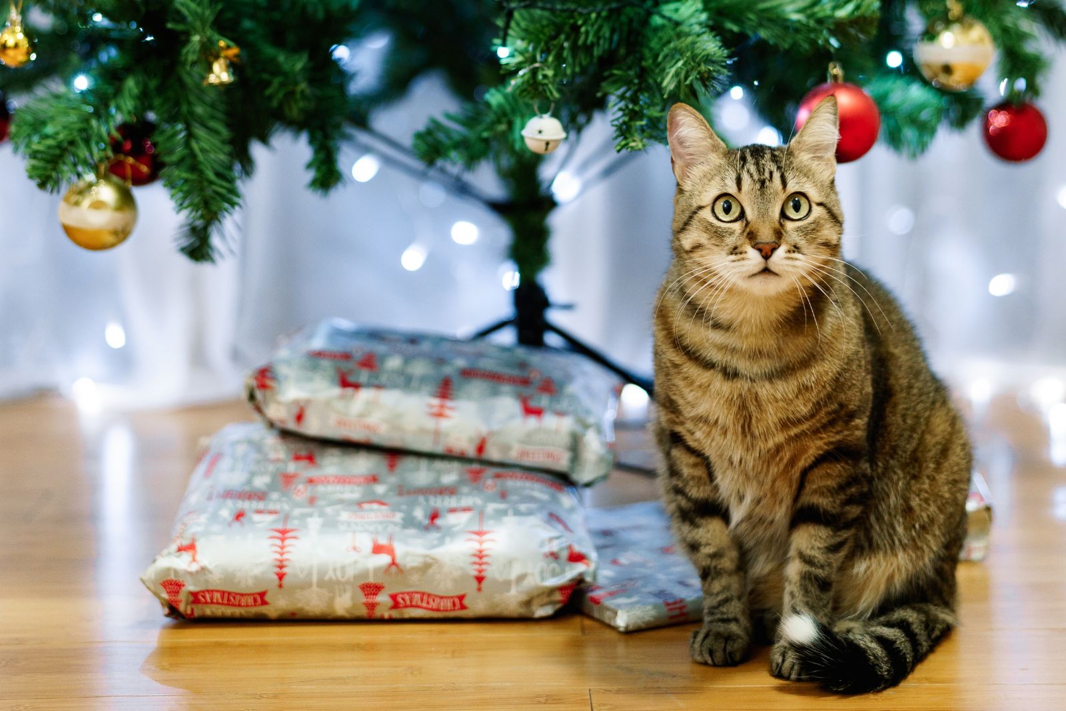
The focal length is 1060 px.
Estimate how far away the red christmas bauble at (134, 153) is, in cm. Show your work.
Edge pixels: (139, 121), (139, 186)
Actual size ≈ 8.0 cm
Size in pixels = 186 − 121 = 65 px
Depth = focal length × actual size ÷ size in pixels = 1060 × 8.0 ÷ 65 = 130.5 cm
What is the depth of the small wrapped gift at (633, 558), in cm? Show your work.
Edge pixels: (642, 501), (641, 629)
Actual size ≈ 15.9 cm
Size in pixels = √((642 − 641)² + (629 − 501)²) = 128 px
Depth = focal length × actual size ÷ size in pixels = 1060 × 15.9 ÷ 128 = 131.7 cm
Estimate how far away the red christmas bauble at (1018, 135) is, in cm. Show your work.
Edge pixels: (982, 132), (1047, 132)
Actual size ≈ 9.1 cm
Size in pixels = 1047 − 982 = 65 px
Depth = focal length × actual size ÷ size in pixels = 1060 × 9.1 ÷ 65 = 148.4 cm
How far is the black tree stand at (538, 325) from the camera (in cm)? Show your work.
Edge pixels: (473, 335), (653, 393)
Actual size ≈ 32.3 cm
Size in pixels = √((653 − 473)² + (393 − 335)²) = 189 px
Depth = focal length × actual size ÷ size in pixels = 1060 × 32.3 ÷ 189 = 181.2 cm
